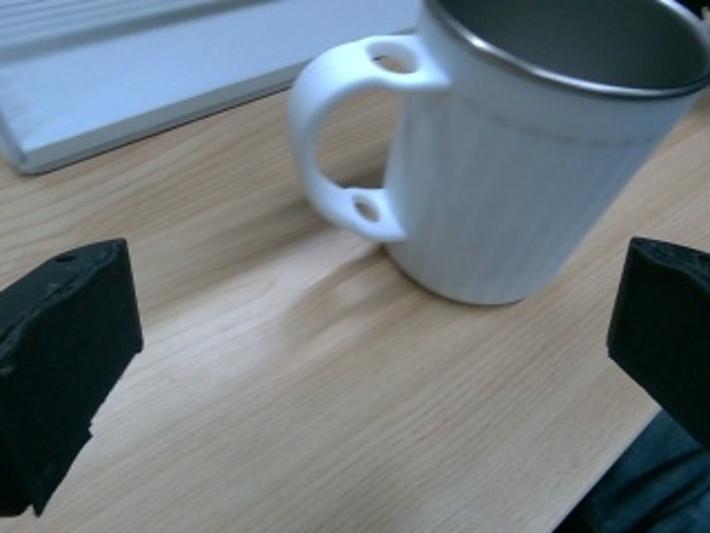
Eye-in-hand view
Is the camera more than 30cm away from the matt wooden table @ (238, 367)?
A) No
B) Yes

A) No

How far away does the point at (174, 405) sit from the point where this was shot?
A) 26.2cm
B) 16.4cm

B) 16.4cm

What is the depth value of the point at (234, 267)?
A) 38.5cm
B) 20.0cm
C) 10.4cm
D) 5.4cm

B) 20.0cm

